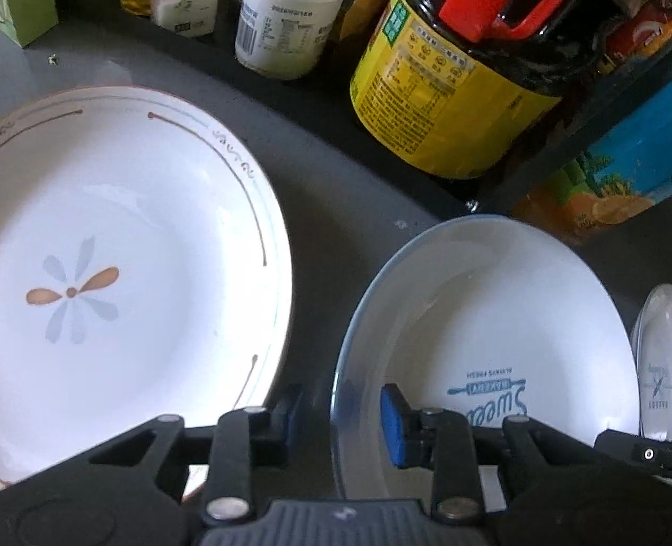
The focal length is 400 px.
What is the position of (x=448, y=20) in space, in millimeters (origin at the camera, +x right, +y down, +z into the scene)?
(44, -102, 130)

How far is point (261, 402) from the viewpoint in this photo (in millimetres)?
138

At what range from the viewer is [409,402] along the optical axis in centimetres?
18.4

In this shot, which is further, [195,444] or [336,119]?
[336,119]

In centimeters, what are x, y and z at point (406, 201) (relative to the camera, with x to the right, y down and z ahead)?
(4.2, -4.3, 22.9)

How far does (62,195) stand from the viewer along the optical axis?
16.6 cm

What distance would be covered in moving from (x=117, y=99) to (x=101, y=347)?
12.5 centimetres

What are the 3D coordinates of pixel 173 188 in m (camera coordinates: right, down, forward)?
(-0.079, -0.042, 0.178)

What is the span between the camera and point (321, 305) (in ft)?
0.634

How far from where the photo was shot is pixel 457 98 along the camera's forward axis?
156mm

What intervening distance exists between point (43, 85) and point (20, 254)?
13.0cm

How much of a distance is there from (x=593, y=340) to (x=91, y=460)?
0.258 metres

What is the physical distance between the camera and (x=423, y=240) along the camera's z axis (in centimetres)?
17.5

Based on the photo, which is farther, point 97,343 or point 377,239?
point 377,239

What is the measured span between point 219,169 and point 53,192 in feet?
0.309

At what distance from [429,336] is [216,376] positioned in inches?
4.21

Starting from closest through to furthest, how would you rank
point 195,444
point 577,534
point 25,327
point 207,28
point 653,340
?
1. point 577,534
2. point 195,444
3. point 25,327
4. point 207,28
5. point 653,340

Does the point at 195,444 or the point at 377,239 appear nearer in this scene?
the point at 195,444

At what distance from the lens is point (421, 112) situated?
0.172 meters

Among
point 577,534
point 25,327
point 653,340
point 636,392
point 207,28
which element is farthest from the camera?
point 653,340

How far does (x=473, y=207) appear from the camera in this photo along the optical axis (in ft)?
0.681

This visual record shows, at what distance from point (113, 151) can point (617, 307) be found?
0.363 meters

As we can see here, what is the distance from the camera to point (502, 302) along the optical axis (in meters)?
0.212
